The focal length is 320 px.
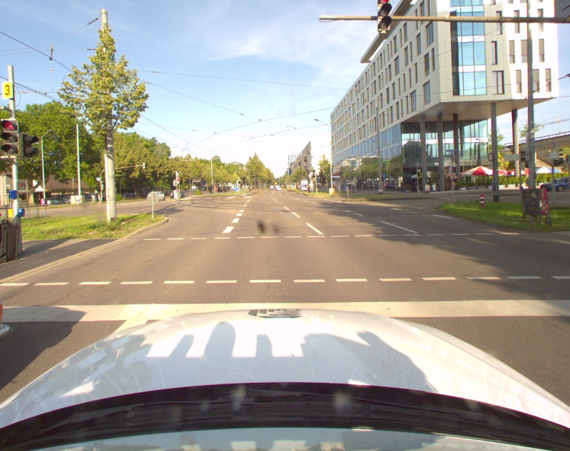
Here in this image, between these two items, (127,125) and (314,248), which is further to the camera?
(127,125)

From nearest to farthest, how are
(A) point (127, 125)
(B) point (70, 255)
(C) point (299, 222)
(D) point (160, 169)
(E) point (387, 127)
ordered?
(B) point (70, 255)
(A) point (127, 125)
(C) point (299, 222)
(E) point (387, 127)
(D) point (160, 169)

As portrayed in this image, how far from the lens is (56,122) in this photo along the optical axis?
45212mm

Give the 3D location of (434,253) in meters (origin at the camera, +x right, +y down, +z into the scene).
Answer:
(3.22, 0.57, 7.25)

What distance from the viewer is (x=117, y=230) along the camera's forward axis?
36.3ft

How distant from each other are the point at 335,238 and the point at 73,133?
54365 millimetres

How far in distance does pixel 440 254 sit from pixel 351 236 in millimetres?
2649

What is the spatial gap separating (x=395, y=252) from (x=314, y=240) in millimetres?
2293

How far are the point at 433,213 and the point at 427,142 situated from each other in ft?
105

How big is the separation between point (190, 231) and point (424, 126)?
41.1m

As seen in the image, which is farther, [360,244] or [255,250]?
[360,244]

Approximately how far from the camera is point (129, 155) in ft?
184

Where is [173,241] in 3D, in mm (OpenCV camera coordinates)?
(-3209, 453, 9166)

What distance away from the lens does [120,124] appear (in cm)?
1113

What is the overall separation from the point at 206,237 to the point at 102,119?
5001 millimetres

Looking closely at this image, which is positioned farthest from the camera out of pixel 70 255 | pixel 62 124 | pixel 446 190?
pixel 62 124

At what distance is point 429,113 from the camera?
43176mm

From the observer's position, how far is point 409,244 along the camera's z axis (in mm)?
8325

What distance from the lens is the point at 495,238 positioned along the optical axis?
9.01 metres

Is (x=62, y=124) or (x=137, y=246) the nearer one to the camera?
(x=137, y=246)

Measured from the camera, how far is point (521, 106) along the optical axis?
42.0 metres

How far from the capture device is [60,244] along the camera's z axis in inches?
344

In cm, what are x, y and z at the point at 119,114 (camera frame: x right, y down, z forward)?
(-576, -379, 1052)
